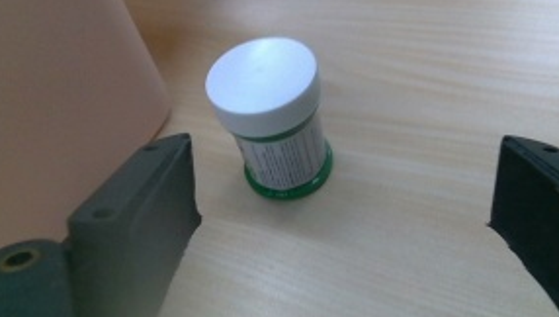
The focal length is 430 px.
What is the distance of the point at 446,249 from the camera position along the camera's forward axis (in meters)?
0.15

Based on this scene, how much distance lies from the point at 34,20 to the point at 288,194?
0.11 metres

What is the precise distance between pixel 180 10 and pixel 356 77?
5.64 inches

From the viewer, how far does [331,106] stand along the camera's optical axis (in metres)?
0.20

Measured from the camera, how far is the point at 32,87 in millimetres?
150

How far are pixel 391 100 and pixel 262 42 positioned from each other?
0.243 feet

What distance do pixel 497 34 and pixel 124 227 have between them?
0.695ft

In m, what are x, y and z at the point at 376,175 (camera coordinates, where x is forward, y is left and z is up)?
(0.176, -0.040, -0.007)

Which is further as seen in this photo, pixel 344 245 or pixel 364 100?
pixel 364 100

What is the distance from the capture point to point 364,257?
0.511ft

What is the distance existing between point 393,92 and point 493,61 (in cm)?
5.2

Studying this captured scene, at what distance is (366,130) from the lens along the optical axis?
0.626 ft

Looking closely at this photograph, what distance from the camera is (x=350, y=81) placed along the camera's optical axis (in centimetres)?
21.2

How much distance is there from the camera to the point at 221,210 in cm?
18.2

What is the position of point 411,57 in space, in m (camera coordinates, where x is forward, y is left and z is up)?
(0.213, -0.068, 0.052)

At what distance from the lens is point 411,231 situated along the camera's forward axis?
158mm

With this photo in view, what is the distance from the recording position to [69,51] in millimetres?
160

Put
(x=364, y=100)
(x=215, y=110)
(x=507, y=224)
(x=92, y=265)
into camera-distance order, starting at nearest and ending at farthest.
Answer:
(x=92, y=265) < (x=507, y=224) < (x=215, y=110) < (x=364, y=100)

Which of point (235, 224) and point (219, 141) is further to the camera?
point (219, 141)

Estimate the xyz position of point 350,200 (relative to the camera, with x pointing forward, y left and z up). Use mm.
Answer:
(171, -29, -17)

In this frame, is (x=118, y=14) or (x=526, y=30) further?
(x=526, y=30)

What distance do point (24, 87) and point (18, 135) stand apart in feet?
0.06

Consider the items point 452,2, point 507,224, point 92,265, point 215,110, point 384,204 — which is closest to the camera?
point 92,265
